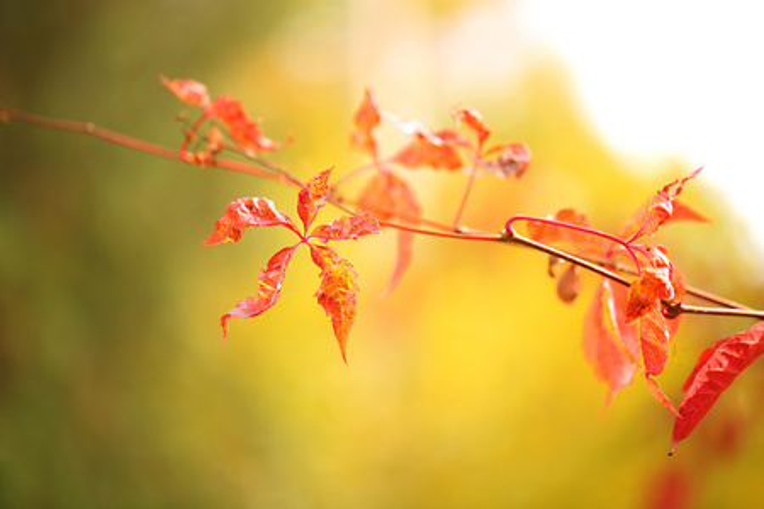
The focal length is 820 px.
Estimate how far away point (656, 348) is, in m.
0.282
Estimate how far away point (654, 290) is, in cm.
27.6
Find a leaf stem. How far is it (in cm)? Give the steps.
Location: (579, 229)
Edge pixels: (510, 218), (635, 255)
Apparent span = √((635 − 510)² + (255 − 218)²) = 130 px
True span ≈ 4.8 cm
Depth = focal length × true span / apparent span = 820 × 4.8 / 130 = 30.3 cm
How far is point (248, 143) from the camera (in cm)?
42.5
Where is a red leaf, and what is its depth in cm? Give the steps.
Location: (610, 338)
Edge pixels: (603, 411), (605, 280)
Apparent span = √((605 − 603)² + (411 − 280)²) = 131 px
True span ≈ 5.8 cm
Depth = focal length × true span / apparent span = 820 × 5.8 / 131 = 36.3 cm
